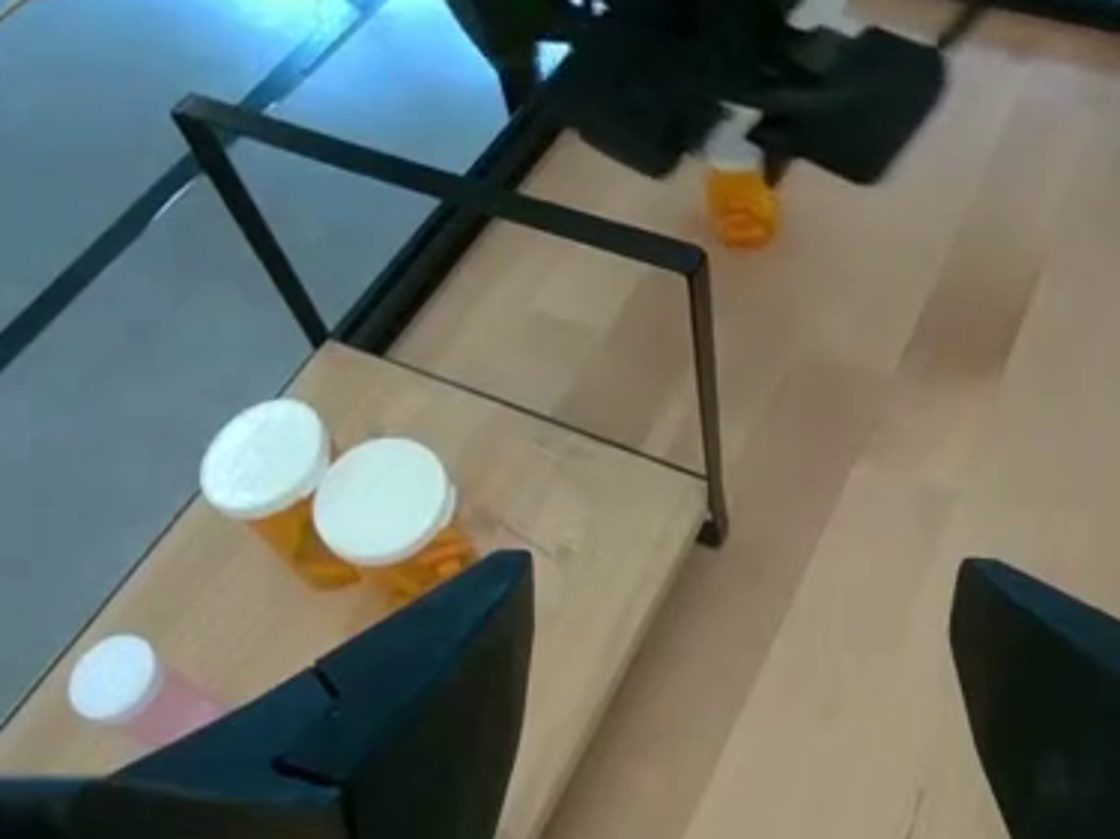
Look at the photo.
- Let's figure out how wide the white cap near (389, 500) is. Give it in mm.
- About 46 mm, judging by the image.
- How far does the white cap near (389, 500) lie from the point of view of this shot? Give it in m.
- I'd estimate 0.320 m.
